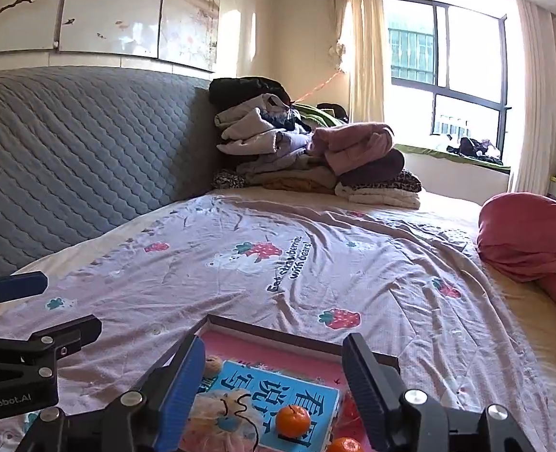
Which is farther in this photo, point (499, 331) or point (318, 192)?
point (318, 192)

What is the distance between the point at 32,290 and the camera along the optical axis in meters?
0.169

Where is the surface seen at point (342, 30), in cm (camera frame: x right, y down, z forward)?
(59.4, -185.8, 228.3)

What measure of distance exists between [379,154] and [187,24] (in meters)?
1.337

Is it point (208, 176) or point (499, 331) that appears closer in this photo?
point (499, 331)

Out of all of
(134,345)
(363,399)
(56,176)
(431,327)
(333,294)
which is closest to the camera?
(363,399)

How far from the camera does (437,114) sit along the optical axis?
113.58 inches

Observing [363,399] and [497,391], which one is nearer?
[363,399]

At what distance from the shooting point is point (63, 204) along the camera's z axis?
705 mm

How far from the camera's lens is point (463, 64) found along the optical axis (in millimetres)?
2574

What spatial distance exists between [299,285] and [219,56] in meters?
1.856

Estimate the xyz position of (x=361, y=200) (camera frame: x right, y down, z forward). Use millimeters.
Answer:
(350, -112, 1211)

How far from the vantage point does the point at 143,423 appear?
0.062m

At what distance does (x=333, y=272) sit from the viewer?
62.9 cm

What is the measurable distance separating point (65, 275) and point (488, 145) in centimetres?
357.6

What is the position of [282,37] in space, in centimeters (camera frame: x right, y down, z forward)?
(4.9, -192.9, 255.3)

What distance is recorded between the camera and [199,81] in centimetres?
148.5

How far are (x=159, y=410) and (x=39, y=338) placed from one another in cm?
10.4

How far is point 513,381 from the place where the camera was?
291mm

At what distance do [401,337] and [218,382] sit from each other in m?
0.298

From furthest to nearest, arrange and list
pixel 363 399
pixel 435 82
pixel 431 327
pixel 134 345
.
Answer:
pixel 435 82 → pixel 431 327 → pixel 134 345 → pixel 363 399

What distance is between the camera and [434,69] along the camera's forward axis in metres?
2.735

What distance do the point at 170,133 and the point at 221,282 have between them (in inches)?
33.89
